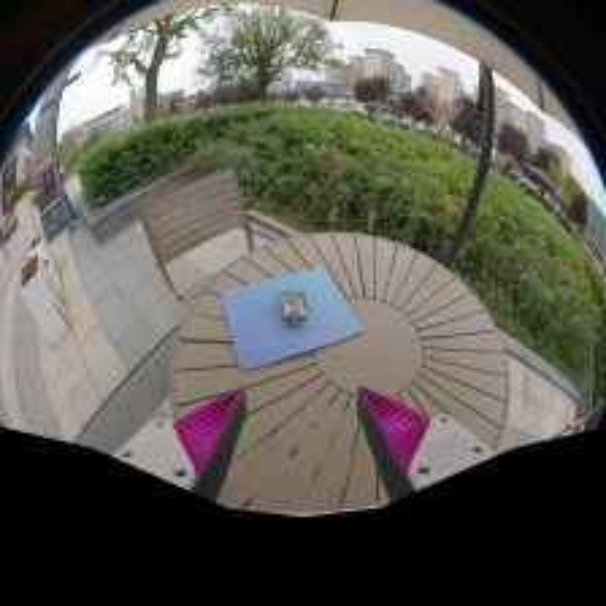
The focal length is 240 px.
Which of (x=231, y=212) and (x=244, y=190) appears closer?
(x=231, y=212)

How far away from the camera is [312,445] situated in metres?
0.329

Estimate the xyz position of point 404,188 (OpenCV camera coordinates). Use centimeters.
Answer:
(75.8, -85.6, 151.3)

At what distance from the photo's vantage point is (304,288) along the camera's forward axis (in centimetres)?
55.3

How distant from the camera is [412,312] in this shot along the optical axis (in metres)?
0.529

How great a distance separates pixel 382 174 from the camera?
66.05 inches

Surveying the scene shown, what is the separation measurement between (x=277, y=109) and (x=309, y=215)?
2.285 meters

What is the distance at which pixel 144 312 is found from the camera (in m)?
1.392

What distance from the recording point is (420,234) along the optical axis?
162.9 centimetres

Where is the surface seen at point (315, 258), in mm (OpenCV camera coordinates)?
(32, -120, 639)

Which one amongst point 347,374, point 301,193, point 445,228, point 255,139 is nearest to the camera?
point 347,374

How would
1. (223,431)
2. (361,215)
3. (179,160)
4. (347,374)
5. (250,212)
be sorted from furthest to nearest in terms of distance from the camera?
(179,160), (361,215), (250,212), (347,374), (223,431)

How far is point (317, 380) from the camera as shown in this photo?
409mm

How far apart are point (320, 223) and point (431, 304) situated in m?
1.635

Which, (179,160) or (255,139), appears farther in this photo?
(179,160)

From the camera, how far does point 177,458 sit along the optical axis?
6.8cm

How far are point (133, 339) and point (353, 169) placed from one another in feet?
6.973

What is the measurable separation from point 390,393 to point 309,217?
1.908 meters

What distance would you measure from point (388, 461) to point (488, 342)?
0.589 metres

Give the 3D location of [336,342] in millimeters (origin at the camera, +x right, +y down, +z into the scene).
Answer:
(66, 79, 463)

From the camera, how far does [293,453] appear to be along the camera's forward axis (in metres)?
0.322

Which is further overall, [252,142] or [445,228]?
[252,142]

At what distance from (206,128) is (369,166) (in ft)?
8.707
